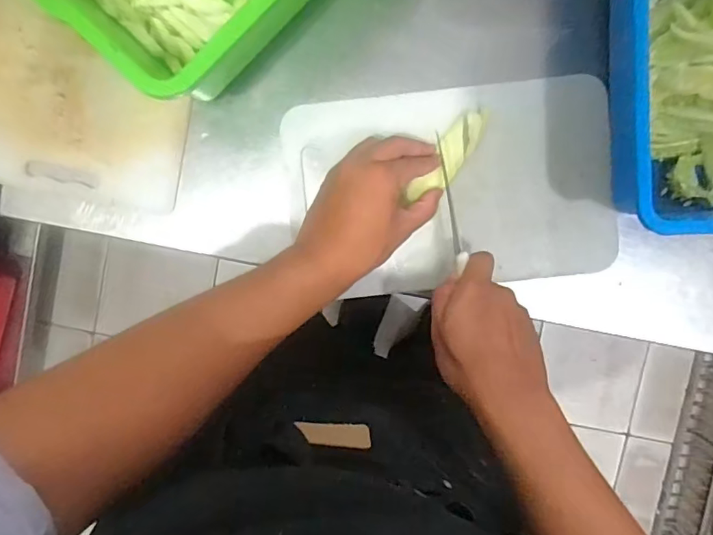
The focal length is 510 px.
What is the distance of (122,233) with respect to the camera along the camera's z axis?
1.697 ft

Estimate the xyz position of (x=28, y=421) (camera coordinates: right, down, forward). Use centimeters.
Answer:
(-17.6, 8.3, 27.2)

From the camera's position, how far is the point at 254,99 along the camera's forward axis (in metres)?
0.505

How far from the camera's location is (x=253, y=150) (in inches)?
20.14

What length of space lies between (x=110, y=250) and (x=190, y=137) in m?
0.993

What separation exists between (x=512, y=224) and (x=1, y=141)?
1.696 ft

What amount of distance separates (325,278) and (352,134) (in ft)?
0.555

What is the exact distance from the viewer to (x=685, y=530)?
58.79 inches

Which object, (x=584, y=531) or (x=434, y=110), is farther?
(x=434, y=110)

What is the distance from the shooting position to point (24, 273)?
123.6 centimetres

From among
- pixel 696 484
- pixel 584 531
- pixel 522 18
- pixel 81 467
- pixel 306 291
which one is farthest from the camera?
pixel 696 484

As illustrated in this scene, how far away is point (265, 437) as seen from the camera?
353mm

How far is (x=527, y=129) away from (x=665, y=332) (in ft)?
0.830

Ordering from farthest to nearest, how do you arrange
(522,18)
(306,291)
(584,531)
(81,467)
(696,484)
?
(696,484), (522,18), (306,291), (584,531), (81,467)

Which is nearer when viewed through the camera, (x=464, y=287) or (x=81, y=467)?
(x=81, y=467)

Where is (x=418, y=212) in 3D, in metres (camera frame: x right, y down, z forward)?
(0.057, -0.051, 0.468)

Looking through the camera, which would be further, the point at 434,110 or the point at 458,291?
the point at 434,110

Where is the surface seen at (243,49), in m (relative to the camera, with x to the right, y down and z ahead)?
(-0.111, -0.213, 0.494)

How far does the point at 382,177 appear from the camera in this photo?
42.6cm

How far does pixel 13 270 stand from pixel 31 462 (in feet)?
3.710

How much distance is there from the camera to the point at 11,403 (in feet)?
0.885

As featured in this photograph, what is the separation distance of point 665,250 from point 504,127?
203mm

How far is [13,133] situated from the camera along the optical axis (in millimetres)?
500
